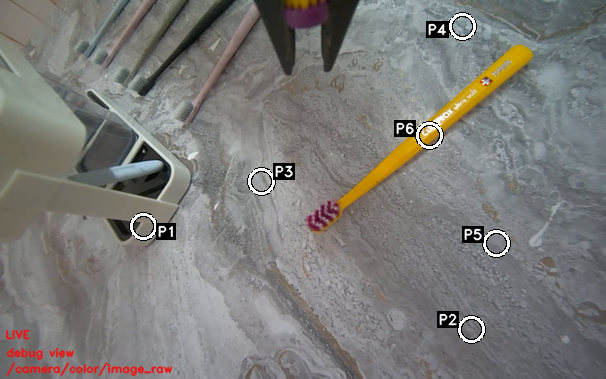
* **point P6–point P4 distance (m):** 0.09
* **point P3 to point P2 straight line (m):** 0.16
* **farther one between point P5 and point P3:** point P3
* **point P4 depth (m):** 0.16
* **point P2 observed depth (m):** 0.11
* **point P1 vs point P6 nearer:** point P6
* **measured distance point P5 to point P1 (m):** 0.26
